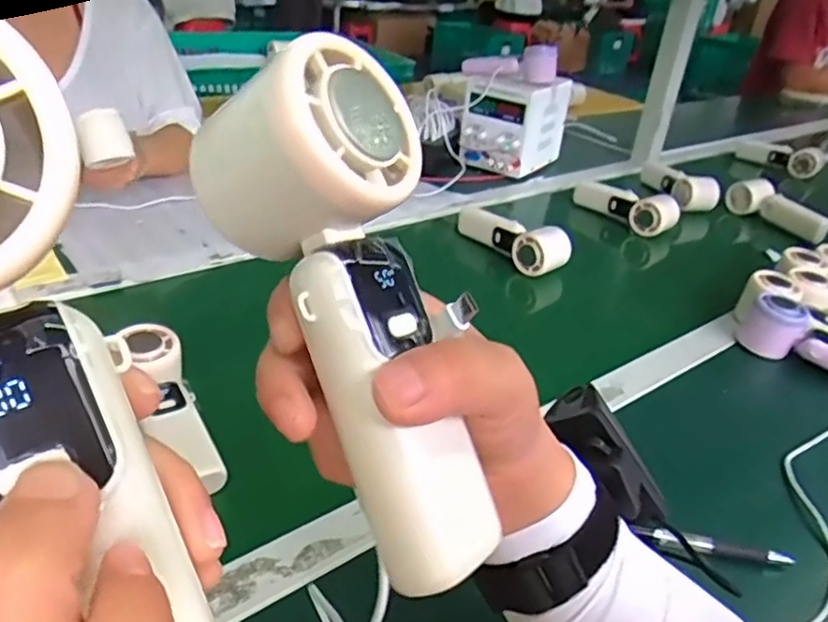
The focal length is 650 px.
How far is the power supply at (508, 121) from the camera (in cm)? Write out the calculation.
Endpoints: (460, 127), (564, 127)
Actual size ≈ 19.8 cm
Size in pixels = 564 - 460 = 104 px
Distance = focal length × actual size / size in pixels = 650 × 19.8 / 104 = 123.8 cm
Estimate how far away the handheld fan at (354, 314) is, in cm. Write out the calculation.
Endpoints: (262, 66), (499, 544)
Actual size ≈ 16.7 cm
Size in pixels = √((499 - 262)² + (544 - 66)²) = 534 px
Distance = focal length × actual size / size in pixels = 650 × 16.7 / 534 = 20.3 cm
